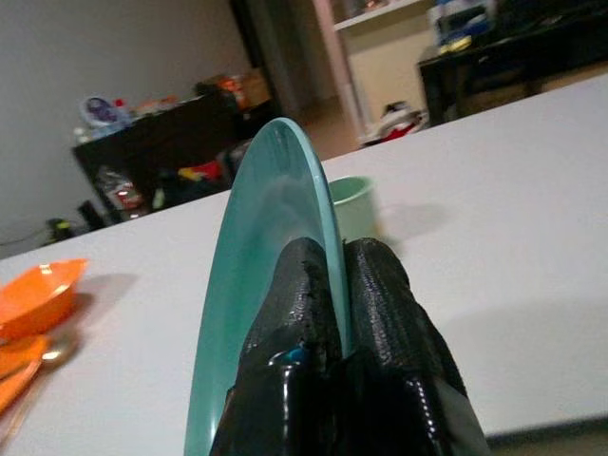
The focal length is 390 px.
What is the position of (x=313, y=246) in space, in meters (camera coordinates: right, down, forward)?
(0.002, 0.005, 0.081)

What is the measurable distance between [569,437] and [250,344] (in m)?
0.240

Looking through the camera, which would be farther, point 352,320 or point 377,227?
point 377,227

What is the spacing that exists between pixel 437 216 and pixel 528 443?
295mm

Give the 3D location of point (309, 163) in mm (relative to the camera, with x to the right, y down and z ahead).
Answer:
(2, -16, 102)

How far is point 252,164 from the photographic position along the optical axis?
0.187 meters

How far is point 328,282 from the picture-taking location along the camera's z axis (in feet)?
0.240

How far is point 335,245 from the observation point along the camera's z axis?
0.078 metres

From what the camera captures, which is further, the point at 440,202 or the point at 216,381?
the point at 440,202

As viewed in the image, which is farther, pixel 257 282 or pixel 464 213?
pixel 464 213

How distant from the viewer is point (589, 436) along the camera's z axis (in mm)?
213

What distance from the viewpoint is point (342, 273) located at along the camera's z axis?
7.4 centimetres

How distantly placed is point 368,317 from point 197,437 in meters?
0.201

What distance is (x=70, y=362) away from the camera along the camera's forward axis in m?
0.462

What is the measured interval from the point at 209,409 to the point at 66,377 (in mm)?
308

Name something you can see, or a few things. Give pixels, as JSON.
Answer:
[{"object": "teal plate", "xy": [276, 247]}]

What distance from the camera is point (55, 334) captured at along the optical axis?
537 mm

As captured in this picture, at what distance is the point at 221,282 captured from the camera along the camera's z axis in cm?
23.8
